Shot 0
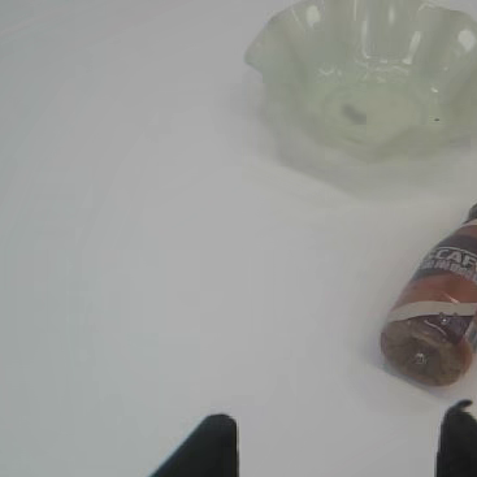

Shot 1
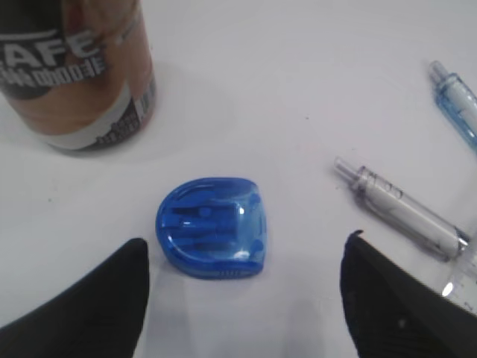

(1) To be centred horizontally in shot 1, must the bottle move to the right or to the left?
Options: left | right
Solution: right
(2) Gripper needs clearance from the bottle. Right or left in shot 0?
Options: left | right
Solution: left
